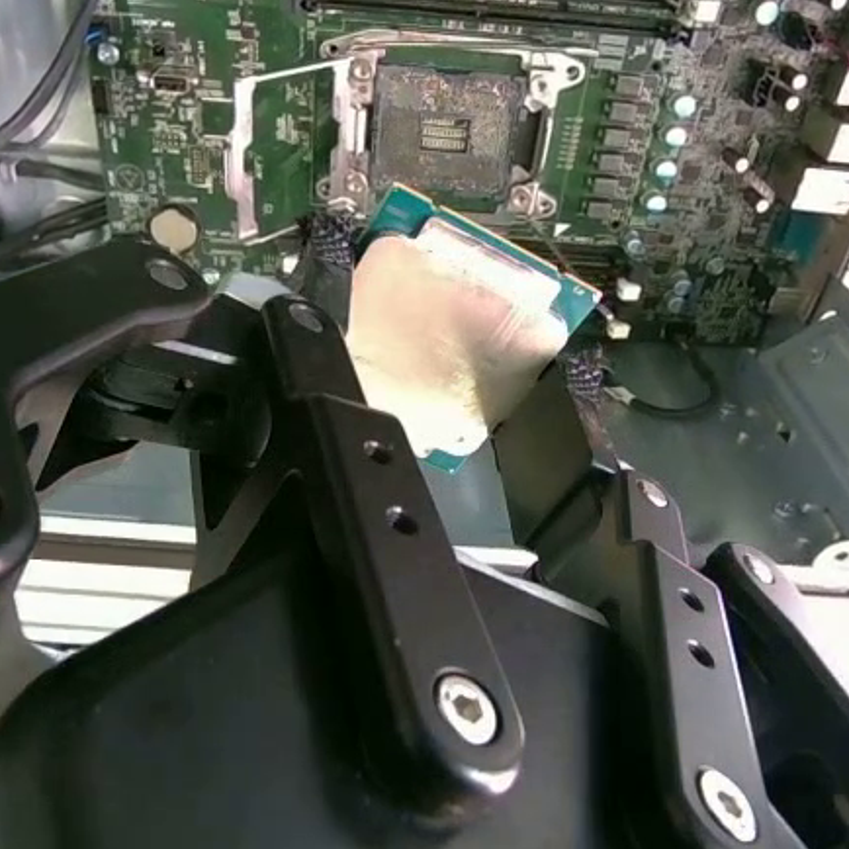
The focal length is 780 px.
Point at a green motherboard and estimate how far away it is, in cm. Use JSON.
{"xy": [531, 73], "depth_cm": 30.0}
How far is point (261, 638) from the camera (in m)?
0.067
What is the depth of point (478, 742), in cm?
6.0
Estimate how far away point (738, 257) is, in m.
0.345
